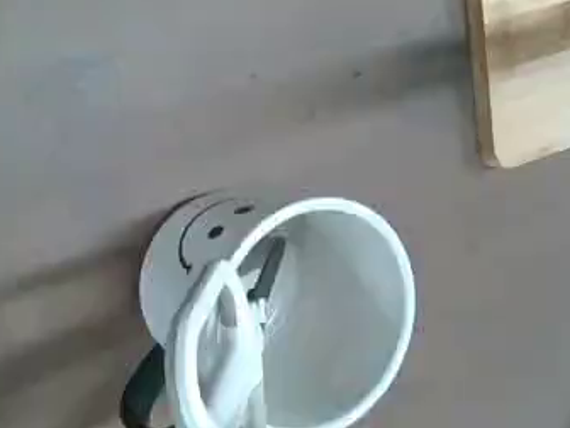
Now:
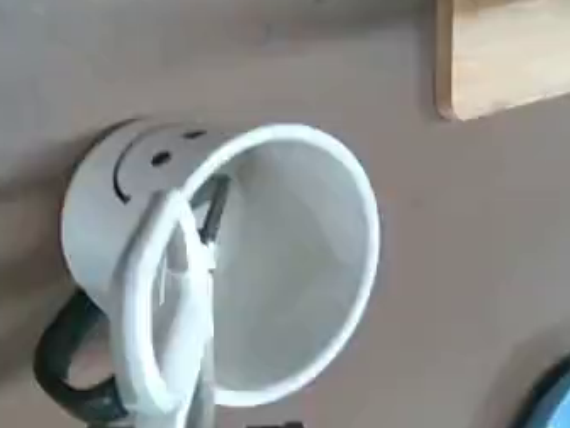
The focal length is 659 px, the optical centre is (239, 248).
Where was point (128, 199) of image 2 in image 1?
[189, 267]
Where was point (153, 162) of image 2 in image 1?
[209, 235]
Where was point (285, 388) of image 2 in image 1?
[334, 426]
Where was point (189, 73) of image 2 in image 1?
[242, 152]
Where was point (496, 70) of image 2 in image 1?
[538, 119]
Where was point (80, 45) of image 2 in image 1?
[147, 138]
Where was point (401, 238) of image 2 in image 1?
[456, 283]
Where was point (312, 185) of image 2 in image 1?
[351, 245]
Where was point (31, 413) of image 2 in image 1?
out of view
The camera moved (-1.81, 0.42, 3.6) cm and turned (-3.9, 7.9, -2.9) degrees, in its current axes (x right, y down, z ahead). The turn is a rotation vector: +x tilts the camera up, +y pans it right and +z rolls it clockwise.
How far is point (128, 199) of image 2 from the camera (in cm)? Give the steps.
Match in image 1: (189, 267)
Lens distortion: small
Without the rotation = (189, 267) rotated by (3.9, -7.9, 2.9) degrees = (96, 217)
Parallax in x = 96 − 128 = -32 px
Pixels from centre = 96 − 239 = -143 px
Depth = (focal length × move right − pixels from centre × move ahead) ÷ parallax = (659 × (-1.81) − (-143) × 3.6) ÷ (-32) = (-1192.79 − (-514.8)) ÷ (-32) = -677.99 ÷ (-32) = 21.2 cm
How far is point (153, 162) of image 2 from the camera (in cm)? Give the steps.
Match in image 1: (209, 235)
Lens distortion: small
Without the rotation = (209, 235) rotated by (3.9, -7.9, 2.9) degrees = (118, 186)
Parallax in x = 118 − 153 = -35 px
Pixels from centre = 118 − 239 = -121 px
Depth = (focal length × move right − pixels from centre × move ahead) ÷ parallax = (659 × (-1.81) − (-121) × 3.6) ÷ (-35) = (-1192.79 − (-435.6)) ÷ (-35) = -757.19 ÷ (-35) = 21.6 cm
